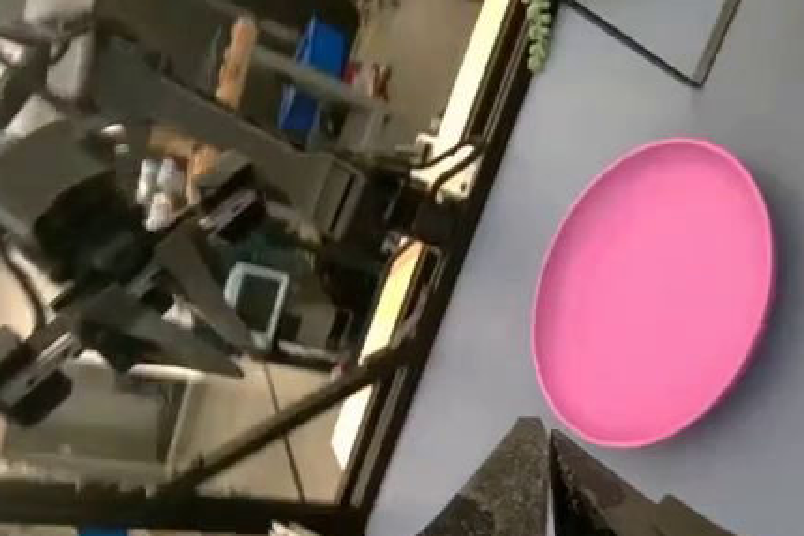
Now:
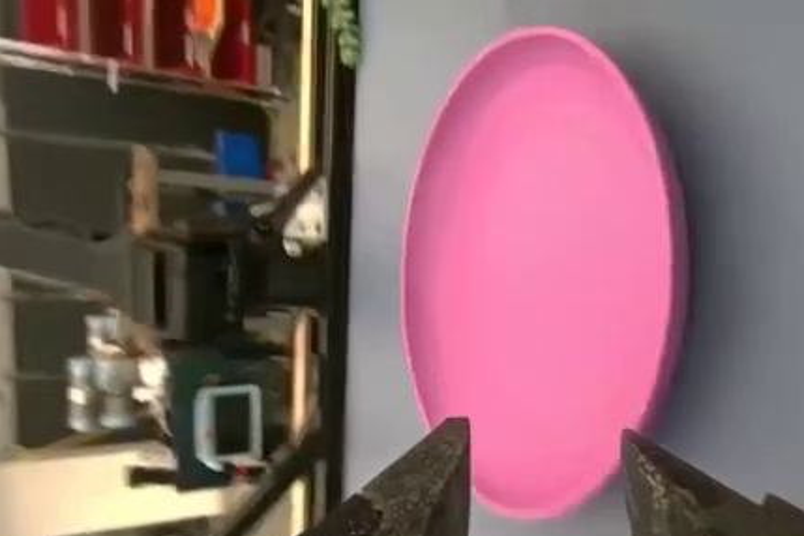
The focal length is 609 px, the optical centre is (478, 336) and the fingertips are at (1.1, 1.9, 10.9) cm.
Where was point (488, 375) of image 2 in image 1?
[597, 349]
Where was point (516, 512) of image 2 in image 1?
[597, 440]
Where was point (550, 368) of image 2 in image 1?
[649, 357]
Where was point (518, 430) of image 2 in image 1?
[612, 388]
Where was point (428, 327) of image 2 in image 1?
[555, 302]
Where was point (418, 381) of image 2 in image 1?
[537, 340]
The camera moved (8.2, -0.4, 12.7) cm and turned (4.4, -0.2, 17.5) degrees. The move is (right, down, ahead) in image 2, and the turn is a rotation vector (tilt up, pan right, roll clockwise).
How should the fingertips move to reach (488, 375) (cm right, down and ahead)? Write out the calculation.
In image 1: (597, 349)
Lens distortion: small
Corrected for the turn = (597, 349) rotated by (-4.4, 0.2, -17.5) degrees = (605, 358)
Parallax in x = 605 - 488 = 117 px
Pixels from centre = 605 - 478 = 127 px
Depth = (focal length × move right - pixels from centre × move ahead) / parallax = (609 × 8.2 - 127 × 12.7) / 117 = (4993.8 - 1612.9) / 117 = 3380.9 / 117 = 28.9 cm
Right of the camera = (x - centre x) × depth / focal length = (488 - 478) × 28.9 / 609 = 0.5 cm
Down from the camera = (y - centre y) × depth / focal length = (375 - 336) × 28.9 / 609 = 1.9 cm
From the fingertips = (right, down, depth) - fingertips = (0.5, 1.9, 28.9) - (1.1, 1.9, 10.9) = (-0.6, 0.0, 18.0) cm
Between the fingers? no
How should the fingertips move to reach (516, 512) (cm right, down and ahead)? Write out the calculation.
In image 1: (597, 440)
Lens distortion: small
Corrected for the turn = (597, 440) rotated by (-4.4, 0.2, -17.5) degrees = (634, 446)
Parallax in x = 634 - 516 = 118 px
Pixels from centre = 634 - 478 = 156 px
Depth = (focal length × move right - pixels from centre × move ahead) / parallax = (609 × 8.2 - 156 × 12.7) / 118 = (4993.8 - 1981.2) / 118 = 3012.6 / 118 = 25.5 cm
Right of the camera = (x - centre x) × depth / focal length = (516 - 478) × 25.5 / 609 = 1.6 cm
Down from the camera = (y - centre y) × depth / focal length = (512 - 336) × 25.5 / 609 = 7.4 cm
From the fingertips = (right, down, depth) - fingertips = (1.6, 7.4, 25.5) - (1.1, 1.9, 10.9) = (0.5, 5.5, 14.6) cm
Between the fingers? no
